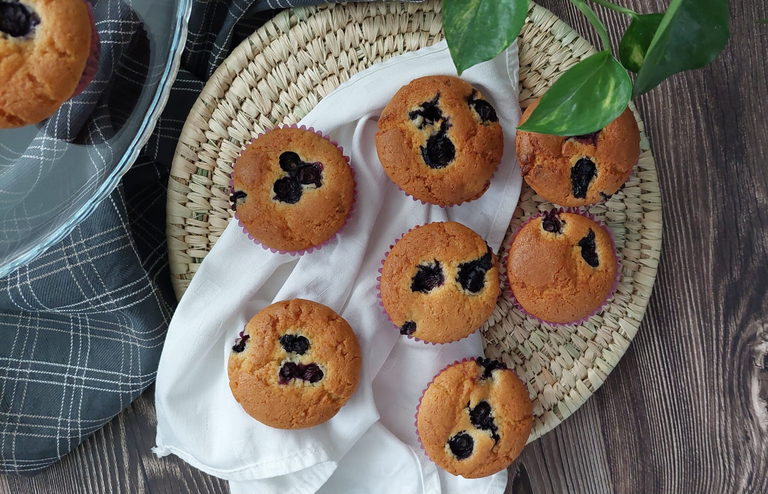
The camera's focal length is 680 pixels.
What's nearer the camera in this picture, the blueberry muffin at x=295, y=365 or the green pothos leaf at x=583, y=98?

The green pothos leaf.

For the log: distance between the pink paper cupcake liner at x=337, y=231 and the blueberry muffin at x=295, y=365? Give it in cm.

7.8 cm.

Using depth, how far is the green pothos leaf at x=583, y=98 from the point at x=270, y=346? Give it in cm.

20.5 cm.

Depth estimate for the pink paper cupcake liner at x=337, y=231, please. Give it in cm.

38.6 cm.

